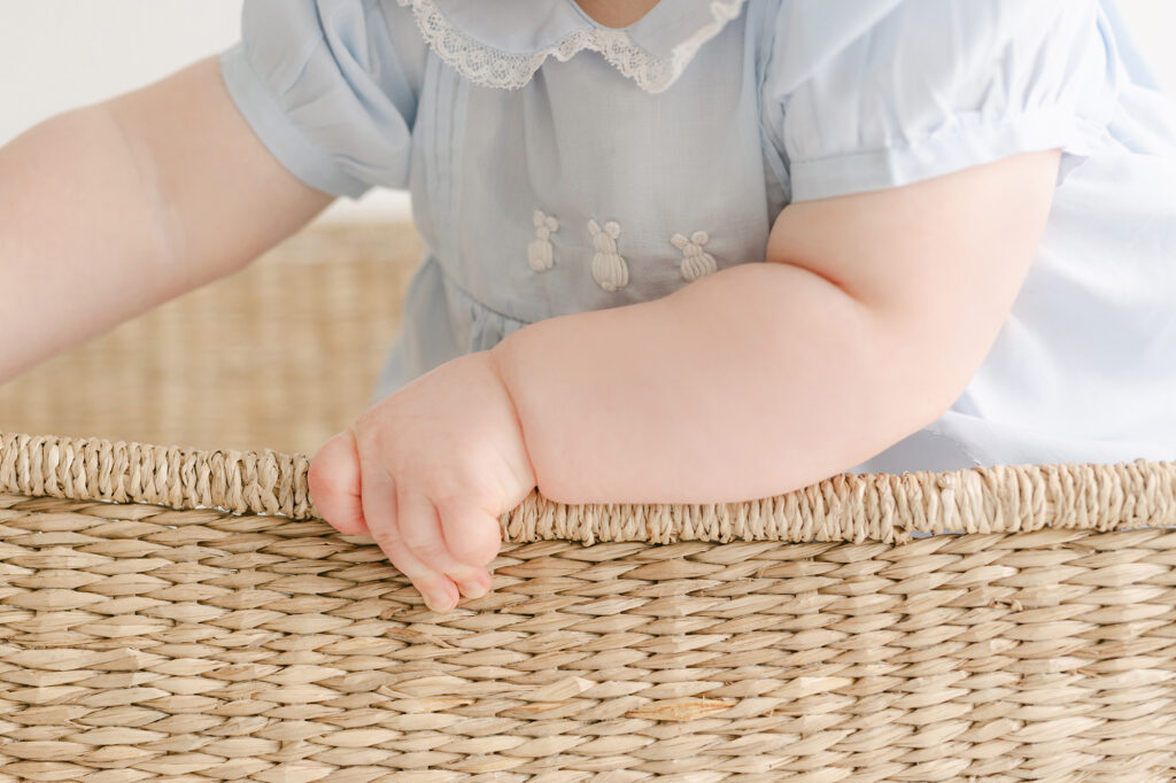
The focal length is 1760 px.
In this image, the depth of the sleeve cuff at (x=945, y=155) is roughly 450 millimetres.
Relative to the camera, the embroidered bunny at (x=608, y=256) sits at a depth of 545 millimetres.
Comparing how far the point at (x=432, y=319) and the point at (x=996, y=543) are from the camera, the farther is the point at (x=432, y=319).
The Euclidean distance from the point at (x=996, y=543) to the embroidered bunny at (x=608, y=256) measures 155 millimetres.
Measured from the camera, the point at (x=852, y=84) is 460 millimetres away.
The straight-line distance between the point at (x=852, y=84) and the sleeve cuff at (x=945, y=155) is 31 millimetres.
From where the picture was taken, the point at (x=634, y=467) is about 451 millimetres away.
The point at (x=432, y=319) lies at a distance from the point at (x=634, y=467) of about 233 millimetres.
